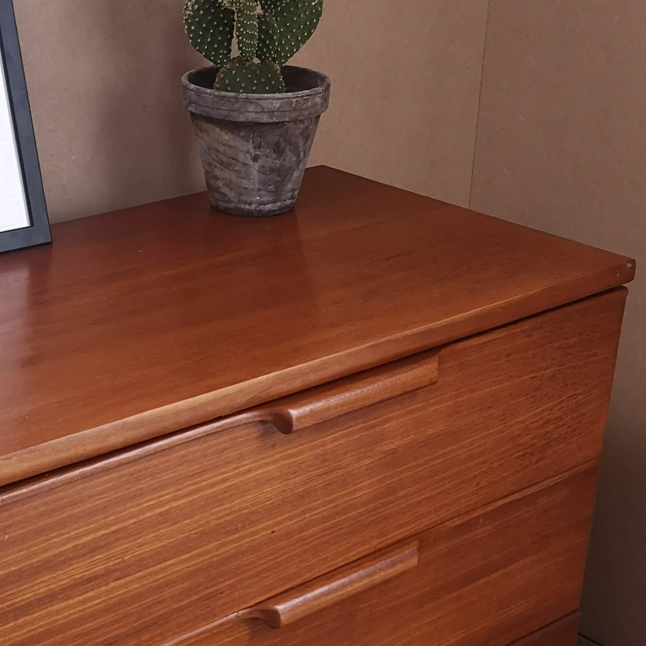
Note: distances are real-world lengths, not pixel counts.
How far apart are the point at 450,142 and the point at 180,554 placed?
1019mm

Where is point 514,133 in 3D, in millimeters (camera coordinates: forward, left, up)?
(1984, -261, 258)

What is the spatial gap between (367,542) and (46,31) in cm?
64

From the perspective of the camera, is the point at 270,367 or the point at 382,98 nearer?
the point at 270,367

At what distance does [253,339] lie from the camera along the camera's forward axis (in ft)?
3.93

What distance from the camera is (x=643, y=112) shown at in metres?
1.83

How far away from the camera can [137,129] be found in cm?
161

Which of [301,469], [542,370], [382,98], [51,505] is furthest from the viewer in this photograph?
[382,98]

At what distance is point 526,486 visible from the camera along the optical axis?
4.81 ft

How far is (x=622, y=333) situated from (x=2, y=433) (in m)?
1.14

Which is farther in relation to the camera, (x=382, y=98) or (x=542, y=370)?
(x=382, y=98)

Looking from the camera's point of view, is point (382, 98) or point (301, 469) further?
point (382, 98)

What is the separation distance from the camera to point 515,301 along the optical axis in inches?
52.8

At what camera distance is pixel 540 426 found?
4.74ft

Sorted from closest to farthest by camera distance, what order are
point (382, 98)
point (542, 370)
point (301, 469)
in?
point (301, 469) → point (542, 370) → point (382, 98)

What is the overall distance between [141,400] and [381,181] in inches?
34.3

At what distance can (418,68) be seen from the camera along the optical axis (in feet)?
6.25

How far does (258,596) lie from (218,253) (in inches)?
14.8

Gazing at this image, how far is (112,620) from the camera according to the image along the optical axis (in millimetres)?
1092

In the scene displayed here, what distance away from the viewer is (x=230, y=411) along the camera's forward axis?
3.65ft

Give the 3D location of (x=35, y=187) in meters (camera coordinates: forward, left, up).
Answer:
(1.43, 0.29, 0.14)

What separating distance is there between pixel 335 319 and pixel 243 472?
0.58 ft

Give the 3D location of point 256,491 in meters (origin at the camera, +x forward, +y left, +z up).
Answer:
(1.17, 0.06, -0.14)
